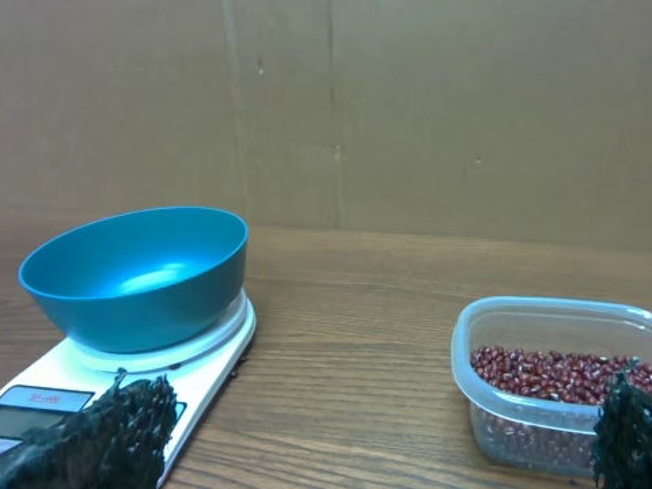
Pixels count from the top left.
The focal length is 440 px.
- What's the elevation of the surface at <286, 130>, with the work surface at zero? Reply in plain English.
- Its height is 5.5 in.
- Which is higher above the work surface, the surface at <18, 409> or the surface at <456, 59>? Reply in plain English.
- It's the surface at <456, 59>.
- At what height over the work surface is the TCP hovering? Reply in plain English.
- I'd estimate 7.4 in.
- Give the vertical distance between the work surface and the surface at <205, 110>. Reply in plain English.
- Its height is 6.5 in.
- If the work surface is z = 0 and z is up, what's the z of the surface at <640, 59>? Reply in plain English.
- It's 9.3 in up.
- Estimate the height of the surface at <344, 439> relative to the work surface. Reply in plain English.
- It's 0.0 in up.
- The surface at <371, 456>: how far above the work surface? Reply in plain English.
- Its height is 0.0 in.
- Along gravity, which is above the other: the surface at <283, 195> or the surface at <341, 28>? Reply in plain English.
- The surface at <341, 28> is higher.
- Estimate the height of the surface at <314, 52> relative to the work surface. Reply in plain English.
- Its height is 9.4 in.
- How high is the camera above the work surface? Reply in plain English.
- It's 10.2 in up.
